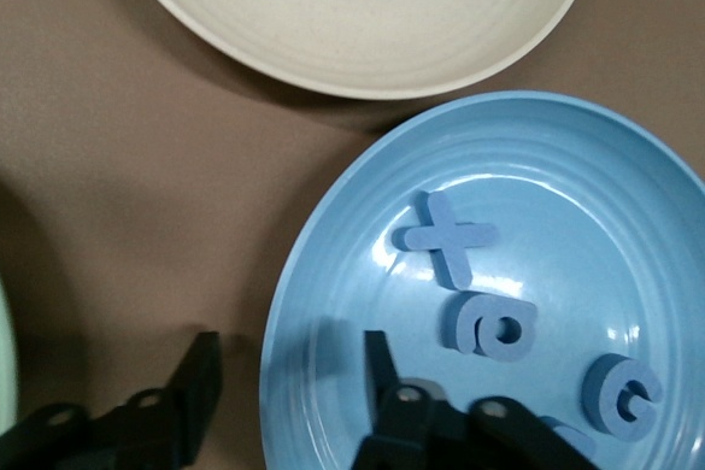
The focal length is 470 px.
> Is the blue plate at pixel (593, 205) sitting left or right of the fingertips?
The answer is right.
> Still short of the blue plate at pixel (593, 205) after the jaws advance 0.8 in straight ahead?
Yes
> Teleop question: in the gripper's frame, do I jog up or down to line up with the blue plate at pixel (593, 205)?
It's up.
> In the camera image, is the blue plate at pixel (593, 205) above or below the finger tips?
In the camera image, the blue plate at pixel (593, 205) is above the finger tips.
